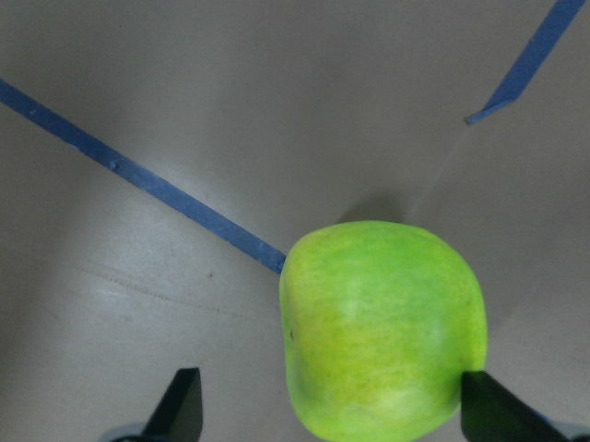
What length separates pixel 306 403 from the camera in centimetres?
14.7

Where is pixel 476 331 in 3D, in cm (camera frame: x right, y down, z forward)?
(6.2, 3.9, 14.9)

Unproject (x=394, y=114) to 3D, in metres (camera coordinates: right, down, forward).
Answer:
(0.043, -0.047, 0.190)

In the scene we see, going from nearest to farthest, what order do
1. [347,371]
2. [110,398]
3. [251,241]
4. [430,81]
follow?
[347,371] → [430,81] → [251,241] → [110,398]

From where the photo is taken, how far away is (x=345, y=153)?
19.5 cm

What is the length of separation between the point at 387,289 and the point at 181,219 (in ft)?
0.380

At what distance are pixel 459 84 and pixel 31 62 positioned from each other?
201mm

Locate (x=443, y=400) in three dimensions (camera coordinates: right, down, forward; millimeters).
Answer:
(46, 56, 133)

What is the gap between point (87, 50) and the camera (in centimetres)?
20.2

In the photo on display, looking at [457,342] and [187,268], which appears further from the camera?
[187,268]

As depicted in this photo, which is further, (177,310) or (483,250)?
(177,310)

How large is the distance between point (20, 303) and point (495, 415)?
231 millimetres

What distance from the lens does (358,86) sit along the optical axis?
0.623ft

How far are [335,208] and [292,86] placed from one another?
0.059 metres

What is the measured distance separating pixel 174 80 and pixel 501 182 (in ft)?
0.509

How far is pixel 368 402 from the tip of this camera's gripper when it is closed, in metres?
0.031

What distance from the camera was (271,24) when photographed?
19.0 cm

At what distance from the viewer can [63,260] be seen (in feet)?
0.727

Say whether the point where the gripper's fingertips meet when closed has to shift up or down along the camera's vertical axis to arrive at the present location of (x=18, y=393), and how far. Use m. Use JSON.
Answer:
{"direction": "down", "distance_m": 0.039}

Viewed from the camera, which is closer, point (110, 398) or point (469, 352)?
point (469, 352)

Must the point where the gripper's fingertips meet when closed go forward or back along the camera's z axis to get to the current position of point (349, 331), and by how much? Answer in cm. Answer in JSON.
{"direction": "back", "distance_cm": 2.7}

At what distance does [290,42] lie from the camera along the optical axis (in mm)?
191

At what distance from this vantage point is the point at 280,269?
0.206 metres

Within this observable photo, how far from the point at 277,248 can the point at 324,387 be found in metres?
0.082

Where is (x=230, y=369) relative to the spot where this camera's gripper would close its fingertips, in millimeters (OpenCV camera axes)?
(-46, 19, 60)

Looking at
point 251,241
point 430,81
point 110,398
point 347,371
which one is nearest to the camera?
point 347,371

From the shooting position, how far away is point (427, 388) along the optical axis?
0.130 m
